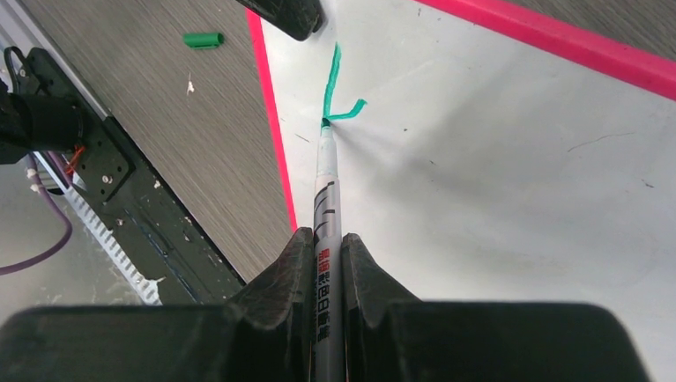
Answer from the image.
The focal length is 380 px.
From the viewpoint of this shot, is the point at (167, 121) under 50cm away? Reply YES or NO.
YES

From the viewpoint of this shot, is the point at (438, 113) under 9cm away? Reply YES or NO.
NO

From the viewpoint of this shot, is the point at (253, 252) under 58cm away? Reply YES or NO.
YES

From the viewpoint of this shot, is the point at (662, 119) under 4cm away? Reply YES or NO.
NO

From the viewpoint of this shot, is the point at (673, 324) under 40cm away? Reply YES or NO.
YES

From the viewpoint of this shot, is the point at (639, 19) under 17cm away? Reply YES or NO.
NO

